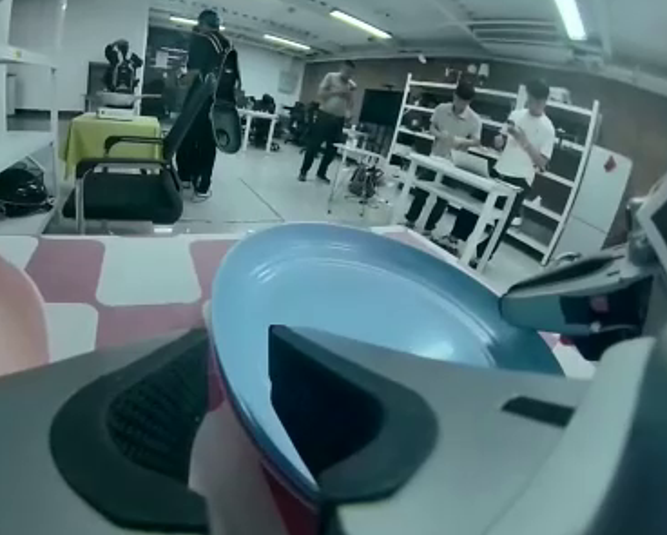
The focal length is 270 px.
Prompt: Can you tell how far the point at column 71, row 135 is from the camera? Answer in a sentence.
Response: Seen from the camera, the point at column 71, row 135 lies at a depth of 103.1 centimeters.

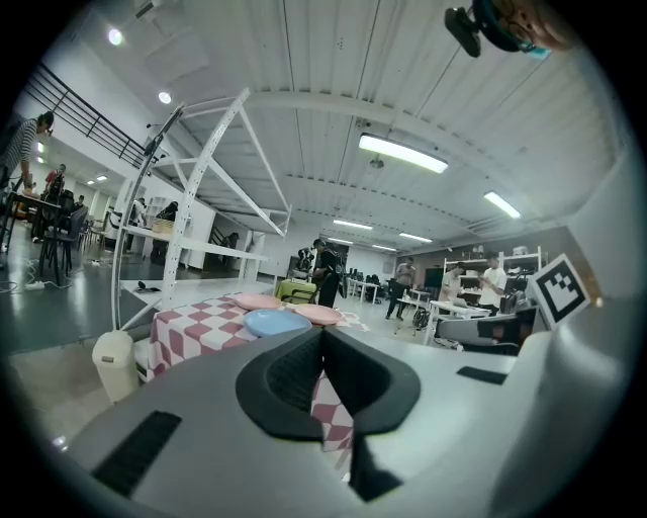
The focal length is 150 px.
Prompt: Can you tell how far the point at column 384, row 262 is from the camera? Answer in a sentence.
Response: Seen from the camera, the point at column 384, row 262 lies at a depth of 582.6 centimeters.

